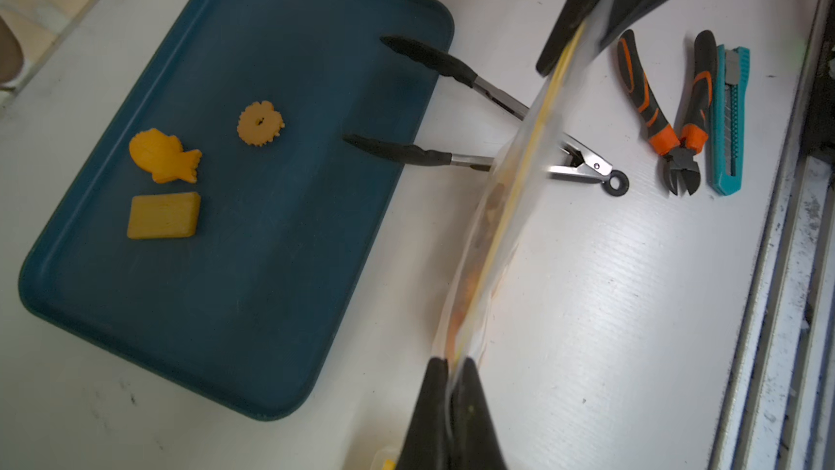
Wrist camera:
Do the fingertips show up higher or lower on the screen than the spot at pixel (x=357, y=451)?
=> higher
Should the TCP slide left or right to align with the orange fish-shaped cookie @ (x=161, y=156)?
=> left
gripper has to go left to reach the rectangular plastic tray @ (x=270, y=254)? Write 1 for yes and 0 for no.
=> 1
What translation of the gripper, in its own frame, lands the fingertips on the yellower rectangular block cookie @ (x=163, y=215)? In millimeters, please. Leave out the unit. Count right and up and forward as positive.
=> (-250, -56, +179)
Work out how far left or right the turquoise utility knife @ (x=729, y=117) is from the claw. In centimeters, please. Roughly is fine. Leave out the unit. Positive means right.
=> +26
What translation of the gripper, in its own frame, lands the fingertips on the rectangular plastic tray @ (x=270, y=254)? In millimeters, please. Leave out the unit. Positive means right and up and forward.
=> (-158, -85, +165)
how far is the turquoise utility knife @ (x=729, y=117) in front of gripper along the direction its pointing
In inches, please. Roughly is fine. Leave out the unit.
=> 10
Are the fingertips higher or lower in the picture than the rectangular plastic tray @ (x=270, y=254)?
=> lower
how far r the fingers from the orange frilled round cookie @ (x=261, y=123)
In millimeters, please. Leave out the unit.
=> 302
